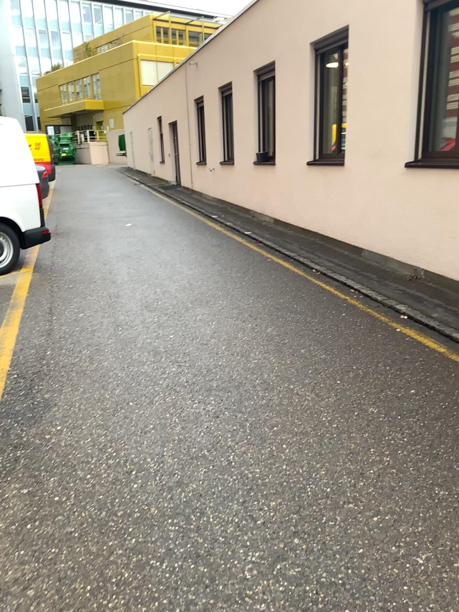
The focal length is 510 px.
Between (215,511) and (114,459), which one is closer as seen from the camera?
(215,511)

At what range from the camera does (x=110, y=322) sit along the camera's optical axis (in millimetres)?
4500

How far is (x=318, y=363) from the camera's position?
3.73 m

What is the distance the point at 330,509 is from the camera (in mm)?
2211

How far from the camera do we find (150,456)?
260 centimetres

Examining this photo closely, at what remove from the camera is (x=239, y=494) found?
90.9 inches

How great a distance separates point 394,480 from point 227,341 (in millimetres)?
1969

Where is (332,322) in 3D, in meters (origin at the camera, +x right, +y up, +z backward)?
(0.93, -0.21, -4.53)

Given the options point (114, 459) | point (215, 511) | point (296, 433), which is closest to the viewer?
point (215, 511)

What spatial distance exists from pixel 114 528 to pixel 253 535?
0.57 metres

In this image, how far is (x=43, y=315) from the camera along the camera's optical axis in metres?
4.64

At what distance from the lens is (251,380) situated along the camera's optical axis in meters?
3.47

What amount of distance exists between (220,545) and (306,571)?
0.35m

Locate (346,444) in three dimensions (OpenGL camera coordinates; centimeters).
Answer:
(63, -77, -270)

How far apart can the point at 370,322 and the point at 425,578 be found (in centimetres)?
284

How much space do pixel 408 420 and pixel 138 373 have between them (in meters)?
1.80

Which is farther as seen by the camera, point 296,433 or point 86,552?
point 296,433

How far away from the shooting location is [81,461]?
255 centimetres

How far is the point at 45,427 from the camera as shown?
2840 millimetres

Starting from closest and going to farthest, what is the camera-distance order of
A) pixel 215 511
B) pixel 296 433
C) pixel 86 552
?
1. pixel 86 552
2. pixel 215 511
3. pixel 296 433

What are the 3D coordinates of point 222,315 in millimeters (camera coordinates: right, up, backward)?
(-57, -151, -4715)

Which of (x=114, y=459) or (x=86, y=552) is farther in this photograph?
(x=114, y=459)

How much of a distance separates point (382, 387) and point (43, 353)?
247 cm
